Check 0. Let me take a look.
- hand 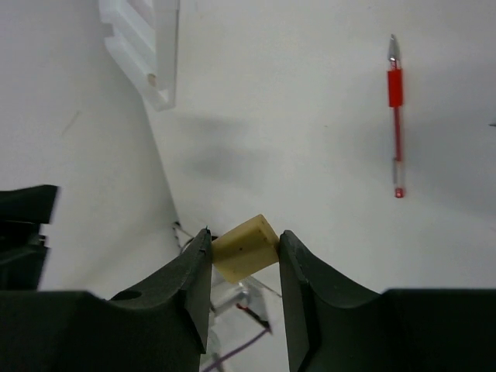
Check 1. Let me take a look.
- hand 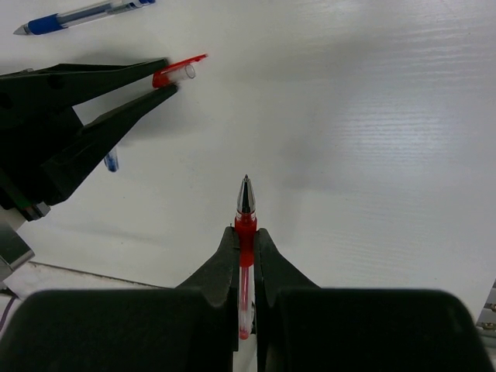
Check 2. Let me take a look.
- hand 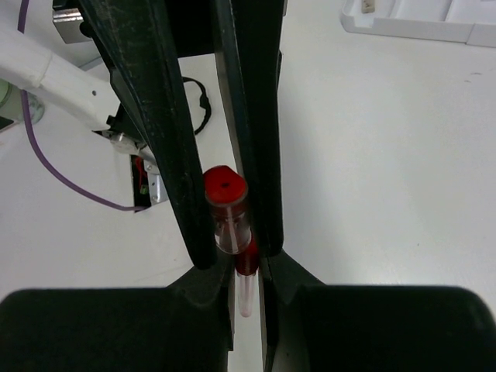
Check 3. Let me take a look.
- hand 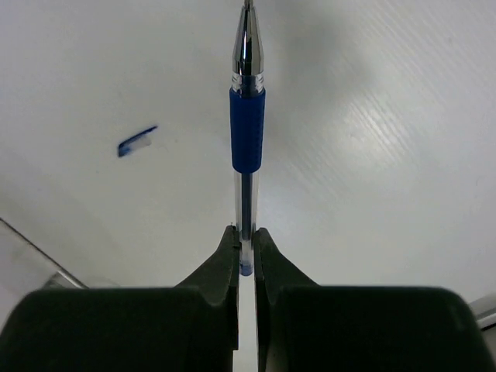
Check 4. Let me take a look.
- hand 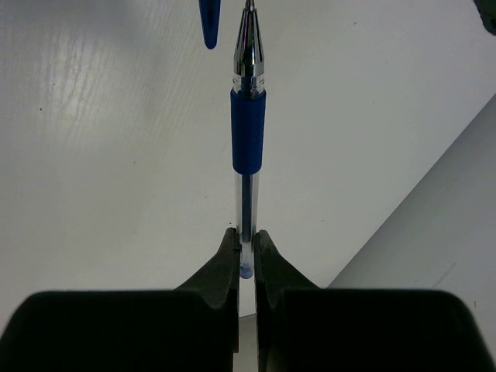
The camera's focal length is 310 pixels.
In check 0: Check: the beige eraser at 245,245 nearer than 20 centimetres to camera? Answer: yes
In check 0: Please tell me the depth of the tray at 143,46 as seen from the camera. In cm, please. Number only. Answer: 62
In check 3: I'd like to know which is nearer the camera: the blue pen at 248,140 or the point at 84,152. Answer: blue pen at 248,140
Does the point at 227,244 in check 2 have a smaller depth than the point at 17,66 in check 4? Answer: yes
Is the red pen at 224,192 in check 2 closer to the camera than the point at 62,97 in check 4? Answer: yes
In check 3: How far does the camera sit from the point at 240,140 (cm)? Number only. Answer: 10
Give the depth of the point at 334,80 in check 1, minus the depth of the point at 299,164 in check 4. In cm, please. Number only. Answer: -19
